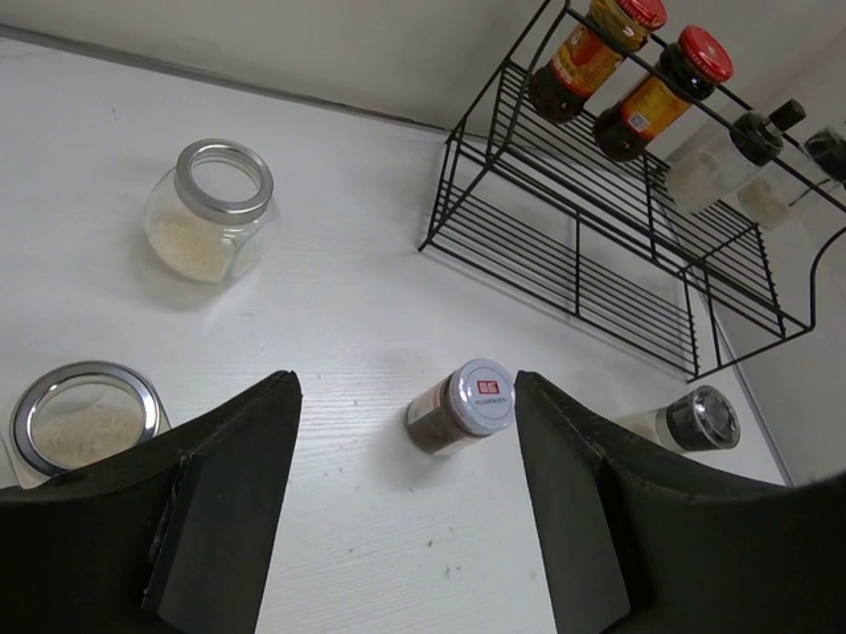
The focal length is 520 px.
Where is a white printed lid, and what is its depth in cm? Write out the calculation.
Pixel: (480, 386)
Opposite edges: (481, 359), (481, 435)
Span in the image = 435 - 359 = 76 px
Physical span ~ 6.1 cm
Depth = focal length * physical span / span in the image = 520 * 6.1 / 76 = 41.7 cm
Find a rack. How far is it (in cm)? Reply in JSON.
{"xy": [524, 250], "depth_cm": 66.5}
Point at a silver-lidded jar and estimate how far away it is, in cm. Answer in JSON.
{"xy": [89, 410], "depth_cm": 35.7}
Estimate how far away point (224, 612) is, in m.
0.093
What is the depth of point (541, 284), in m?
0.650
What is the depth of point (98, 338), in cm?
38.6
